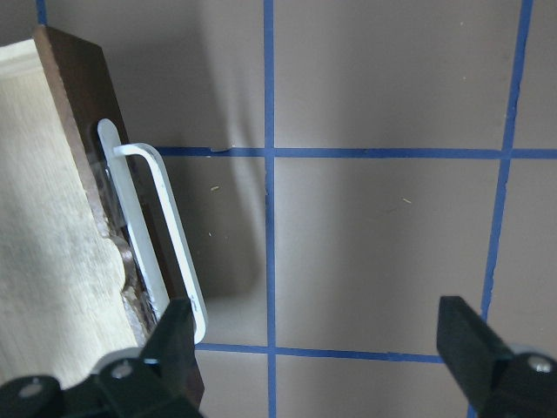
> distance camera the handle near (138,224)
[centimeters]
30 centimeters
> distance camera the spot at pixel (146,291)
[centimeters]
30 centimeters
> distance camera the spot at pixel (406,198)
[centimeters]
42 centimeters
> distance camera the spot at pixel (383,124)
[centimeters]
41 centimeters
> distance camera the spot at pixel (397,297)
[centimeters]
45 centimeters
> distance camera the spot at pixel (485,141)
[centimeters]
40 centimeters
